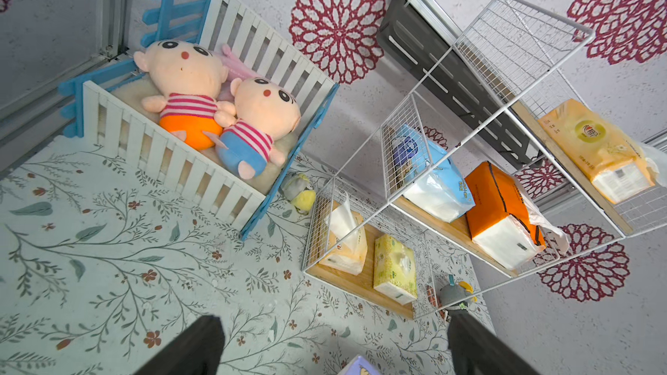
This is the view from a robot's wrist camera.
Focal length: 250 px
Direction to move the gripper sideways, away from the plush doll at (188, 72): right.
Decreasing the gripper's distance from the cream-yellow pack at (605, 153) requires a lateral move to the right.
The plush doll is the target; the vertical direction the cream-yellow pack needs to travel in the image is up.
